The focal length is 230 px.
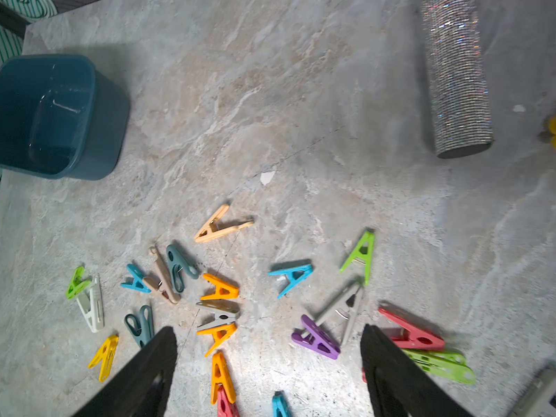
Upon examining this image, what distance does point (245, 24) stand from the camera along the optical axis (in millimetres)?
308

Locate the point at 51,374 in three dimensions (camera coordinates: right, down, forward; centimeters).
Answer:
(-33.9, 23.1, 32.8)

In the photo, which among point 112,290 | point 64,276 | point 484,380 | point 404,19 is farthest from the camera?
point 64,276

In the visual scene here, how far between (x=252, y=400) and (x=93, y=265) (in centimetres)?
28.3

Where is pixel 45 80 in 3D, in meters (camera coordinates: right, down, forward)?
(-0.400, -0.204, 0.370)

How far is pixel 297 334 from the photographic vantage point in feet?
0.833

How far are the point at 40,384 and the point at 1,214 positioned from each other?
0.285m

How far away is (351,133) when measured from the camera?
0.265 metres

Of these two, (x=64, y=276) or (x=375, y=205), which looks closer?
(x=375, y=205)

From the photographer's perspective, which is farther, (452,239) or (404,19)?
(404,19)

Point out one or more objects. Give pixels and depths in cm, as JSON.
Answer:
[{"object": "clothespins", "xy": [219, 288], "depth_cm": 27.3}]

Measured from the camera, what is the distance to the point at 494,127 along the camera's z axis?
23.6 centimetres

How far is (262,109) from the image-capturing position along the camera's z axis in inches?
11.46

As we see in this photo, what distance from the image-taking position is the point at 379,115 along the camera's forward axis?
0.260 metres

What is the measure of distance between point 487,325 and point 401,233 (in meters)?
0.098

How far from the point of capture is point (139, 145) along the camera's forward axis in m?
0.332

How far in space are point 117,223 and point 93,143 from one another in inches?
4.26

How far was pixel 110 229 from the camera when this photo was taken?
33.0 centimetres
